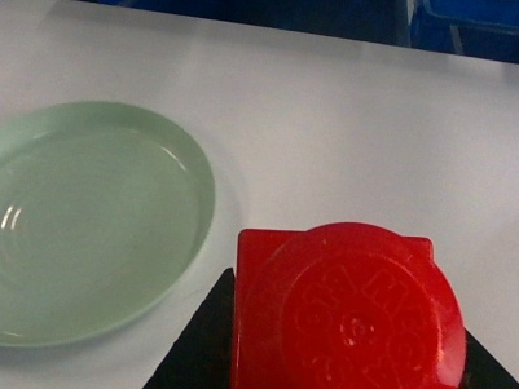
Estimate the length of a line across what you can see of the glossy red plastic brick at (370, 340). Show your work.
Actual size ≈ 3.1 cm
Opposite edges: (233, 333), (466, 345)
Size in the image = sqrt((466 - 233)^2 + (345 - 333)^2) = 233 px
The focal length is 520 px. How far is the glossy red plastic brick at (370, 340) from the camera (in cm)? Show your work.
Depth = focal length * actual size / size in the image = 520 * 3.1 / 233 = 6.9 cm
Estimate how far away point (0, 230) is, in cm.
31.6
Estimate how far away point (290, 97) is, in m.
0.426
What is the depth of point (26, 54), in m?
0.449
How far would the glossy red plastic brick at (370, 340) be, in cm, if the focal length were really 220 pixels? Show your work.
Depth = focal length * actual size / size in the image = 220 * 3.1 / 233 = 2.9 cm
